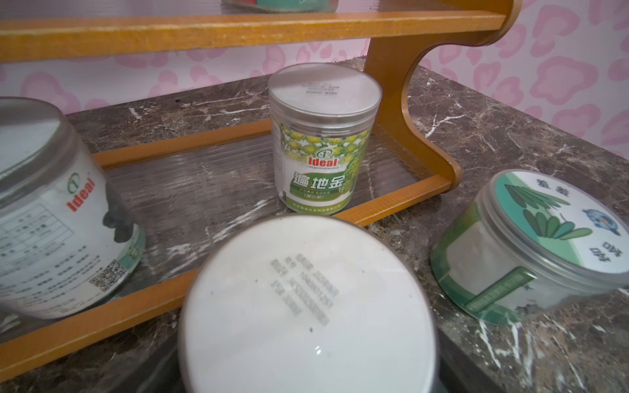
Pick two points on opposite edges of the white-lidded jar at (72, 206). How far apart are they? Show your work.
Real size: about 11.1 cm
Edges: (72, 128), (72, 313)
Size in pixels = 313 - 128 = 185 px
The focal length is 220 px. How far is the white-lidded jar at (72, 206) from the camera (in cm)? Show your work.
Distance from the camera = focal length * real size / size in pixels = 220 * 11.1 / 185 = 13.2 cm
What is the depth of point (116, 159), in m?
0.239
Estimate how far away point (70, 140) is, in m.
0.117
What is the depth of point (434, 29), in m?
0.148
